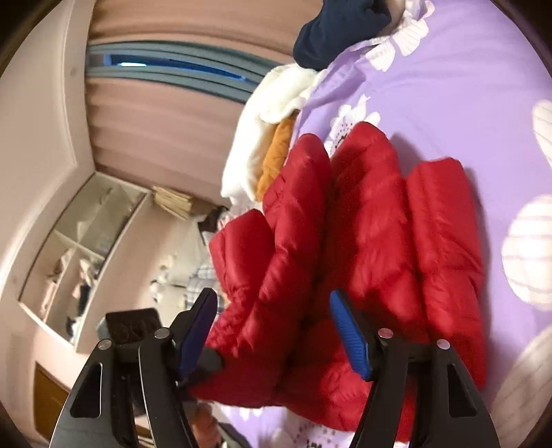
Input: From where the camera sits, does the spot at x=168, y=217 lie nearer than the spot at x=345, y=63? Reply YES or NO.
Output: NO.
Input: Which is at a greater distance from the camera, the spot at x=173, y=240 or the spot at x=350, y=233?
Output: The spot at x=173, y=240.
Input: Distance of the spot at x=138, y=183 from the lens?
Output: Approximately 163 cm.
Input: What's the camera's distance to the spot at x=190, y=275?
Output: Approximately 146 cm.
